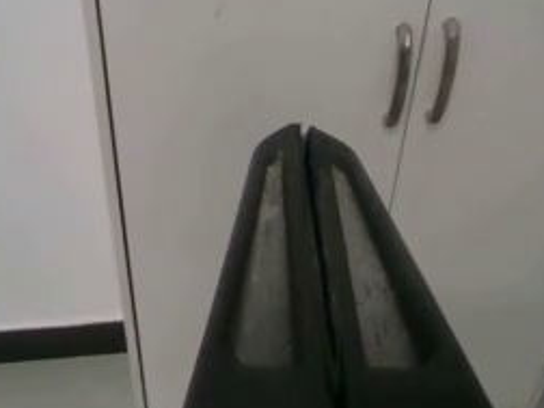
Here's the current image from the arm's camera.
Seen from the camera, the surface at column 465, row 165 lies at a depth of 0.592 m.
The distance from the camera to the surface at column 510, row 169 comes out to 0.606 m.
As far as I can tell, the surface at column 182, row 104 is 0.490 m from the camera.
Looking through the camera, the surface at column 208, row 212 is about 0.563 m away.
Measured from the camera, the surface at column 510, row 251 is 0.675 m away.
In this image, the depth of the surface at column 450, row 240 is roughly 0.650 m.
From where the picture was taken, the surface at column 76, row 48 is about 0.732 m away.
